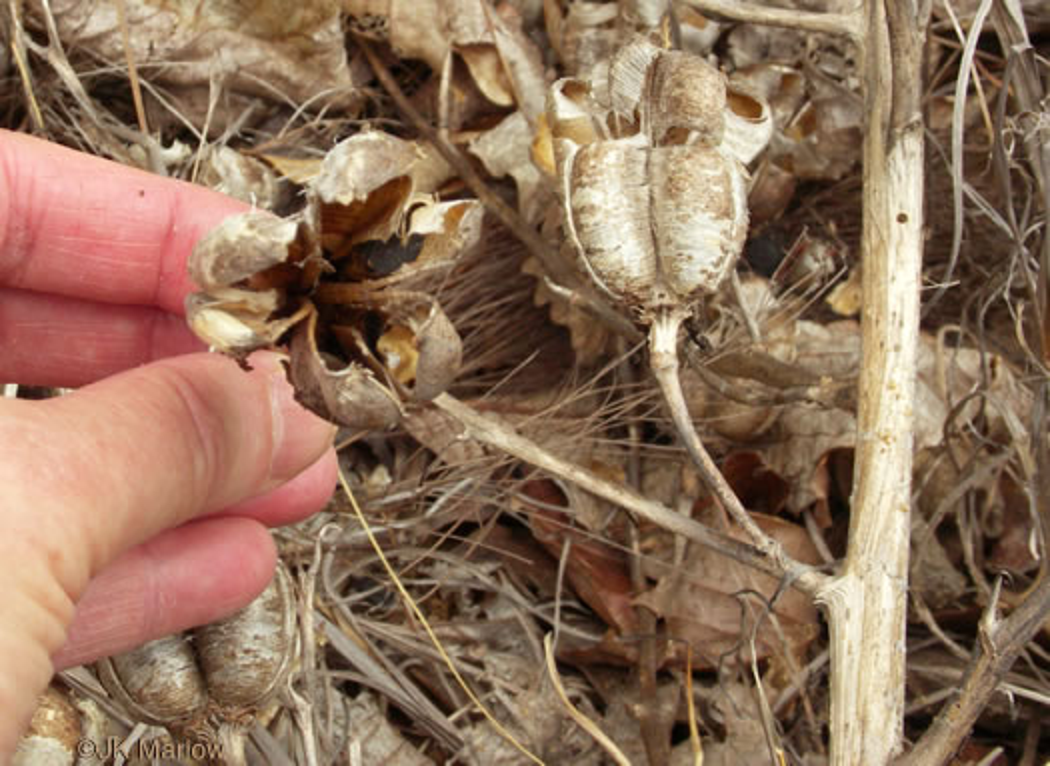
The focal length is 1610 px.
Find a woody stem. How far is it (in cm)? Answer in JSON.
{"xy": [693, 439], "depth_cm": 25.2}
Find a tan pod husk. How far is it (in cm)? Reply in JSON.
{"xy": [251, 649], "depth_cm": 27.1}
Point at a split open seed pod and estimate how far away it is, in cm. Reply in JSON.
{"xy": [343, 285], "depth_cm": 22.9}
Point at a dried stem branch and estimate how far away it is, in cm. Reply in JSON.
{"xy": [621, 495], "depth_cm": 26.7}
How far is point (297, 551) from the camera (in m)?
0.323
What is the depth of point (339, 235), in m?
0.229
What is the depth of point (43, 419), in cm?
21.8
